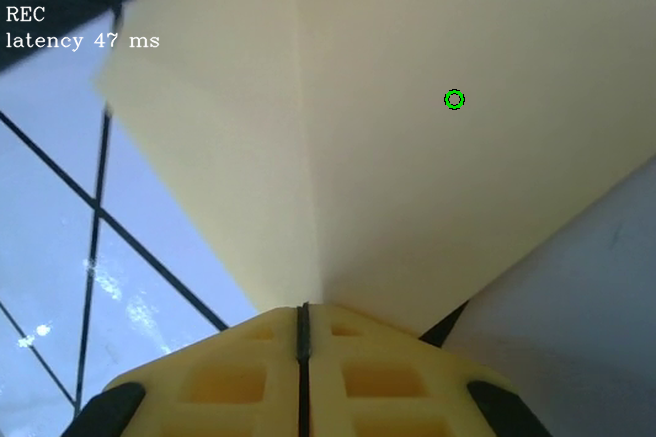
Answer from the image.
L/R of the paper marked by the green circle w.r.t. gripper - Right.
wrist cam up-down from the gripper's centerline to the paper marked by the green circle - Up 5 centimeters.
